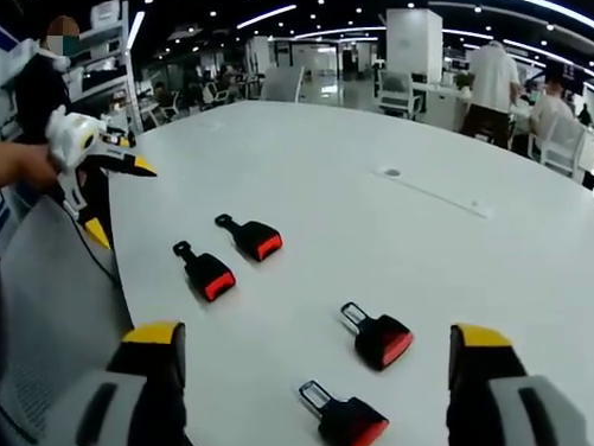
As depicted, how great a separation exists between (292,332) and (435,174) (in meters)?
0.51

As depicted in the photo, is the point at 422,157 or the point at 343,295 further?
the point at 422,157

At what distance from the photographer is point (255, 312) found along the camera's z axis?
292 millimetres

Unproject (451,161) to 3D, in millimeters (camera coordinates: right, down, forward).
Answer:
(447, -177, 617)

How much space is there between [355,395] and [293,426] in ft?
0.22

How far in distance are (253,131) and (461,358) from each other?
1028mm

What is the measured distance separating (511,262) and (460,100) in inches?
127.25

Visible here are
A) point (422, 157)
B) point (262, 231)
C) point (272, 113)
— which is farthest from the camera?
point (272, 113)

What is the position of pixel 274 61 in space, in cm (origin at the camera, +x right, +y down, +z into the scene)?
(-60.3, -404.9, 534.4)

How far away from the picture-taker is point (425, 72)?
379.6cm

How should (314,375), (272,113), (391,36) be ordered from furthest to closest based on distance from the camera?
(391,36) → (272,113) → (314,375)

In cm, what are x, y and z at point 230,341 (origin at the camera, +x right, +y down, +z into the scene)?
(-7.7, 13.6, 26.0)

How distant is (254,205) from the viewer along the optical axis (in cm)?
49.3

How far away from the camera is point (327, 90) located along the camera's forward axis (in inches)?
189.05

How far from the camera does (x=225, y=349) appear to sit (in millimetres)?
251

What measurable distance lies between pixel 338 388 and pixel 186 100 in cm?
594.7

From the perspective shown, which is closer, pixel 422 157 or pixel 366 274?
pixel 366 274

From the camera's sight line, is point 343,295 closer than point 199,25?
Yes

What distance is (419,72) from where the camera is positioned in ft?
12.75

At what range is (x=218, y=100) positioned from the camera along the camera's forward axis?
4.81 m

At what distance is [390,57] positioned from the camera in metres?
4.20

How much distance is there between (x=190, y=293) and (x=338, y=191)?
345 millimetres

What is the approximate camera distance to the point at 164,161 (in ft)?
2.62
